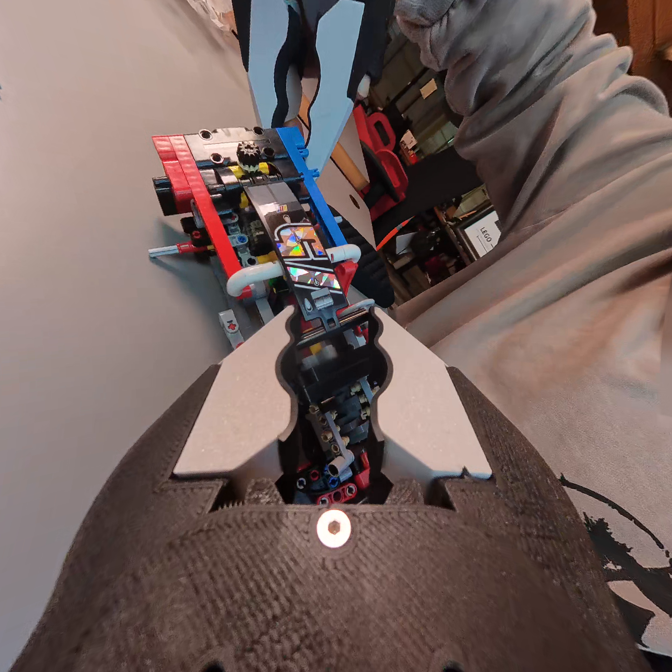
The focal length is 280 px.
Depth of the spot at 203,459 from the viewer, in cm? Round it. Leave out the unit.
7
Depth of the spot at 243,242 from the viewer, in cm? Round it. Leave out the unit.
16
Depth of the red beam at 203,203 from the viewer, in cm? Round it. Leave out the unit.
15
Depth of the plain grey tabletop at 72,254 from the viewer, in cm? Round it. Leave out the unit.
13
Depth of the lego car at 254,214 from the viewer, in cm? Round it. Leave out the unit.
16
Depth of the blue beam at 313,193 from the viewer, in cm? Round it. Leave out the unit.
18
How far is it from the plain grey tabletop at 72,254 over to the lego car at 254,214, in cm? Round it. Leave out the unit.
9
